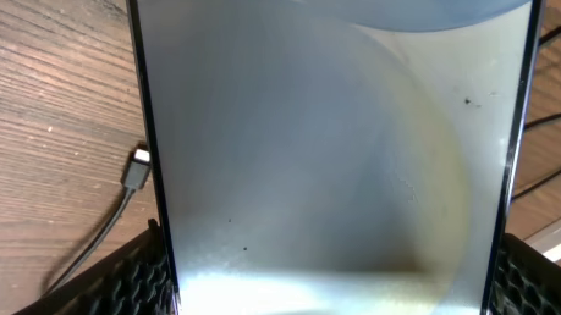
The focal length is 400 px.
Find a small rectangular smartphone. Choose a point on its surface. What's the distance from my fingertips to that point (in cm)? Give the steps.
Where the fingertips would meet: pixel (333, 251), depth ~ 9.5 cm
Small rectangular smartphone: pixel (334, 10), depth ~ 7.1 cm
Forward = object depth - fingertip depth = 7.1 - 9.5 = -2.4 cm
Right of the fingertips ~ 0.0 cm
Down from the fingertips ~ -5.2 cm
Total distance = sqrt(forward**2 + right**2 + down**2) = sqrt((-2.4)**2 + 0.0**2 + (-5.2)**2) = 5.7 cm
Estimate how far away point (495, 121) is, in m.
0.08
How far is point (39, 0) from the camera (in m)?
0.14
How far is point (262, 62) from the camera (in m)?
0.07
